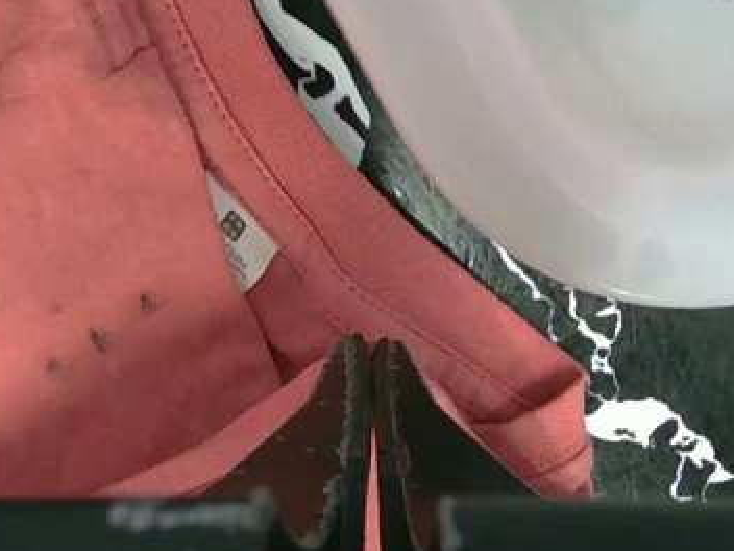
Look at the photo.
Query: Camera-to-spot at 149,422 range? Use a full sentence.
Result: Looking through the camera, the spot at 149,422 is about 19.9 cm away.
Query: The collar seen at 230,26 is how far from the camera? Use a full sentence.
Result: From the viewpoint of this photo, the collar seen at 230,26 is 17.0 cm away.
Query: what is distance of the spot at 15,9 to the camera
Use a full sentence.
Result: The spot at 15,9 lies at roughly 16.3 cm from the camera.
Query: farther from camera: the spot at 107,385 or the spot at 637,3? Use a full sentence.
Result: Of the spot at 107,385 and the spot at 637,3, the one with the larger depth is the spot at 107,385.
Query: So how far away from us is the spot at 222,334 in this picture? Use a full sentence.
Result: Measured from the camera, the spot at 222,334 is 19.4 cm away.
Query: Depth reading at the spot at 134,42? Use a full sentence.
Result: From the viewpoint of this photo, the spot at 134,42 is 17.0 cm away.
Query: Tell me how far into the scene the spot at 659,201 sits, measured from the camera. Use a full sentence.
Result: Looking through the camera, the spot at 659,201 is about 8.1 cm away.
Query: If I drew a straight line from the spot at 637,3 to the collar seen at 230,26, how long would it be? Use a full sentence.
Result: The distance separating the spot at 637,3 and the collar seen at 230,26 is roughly 8.7 cm.
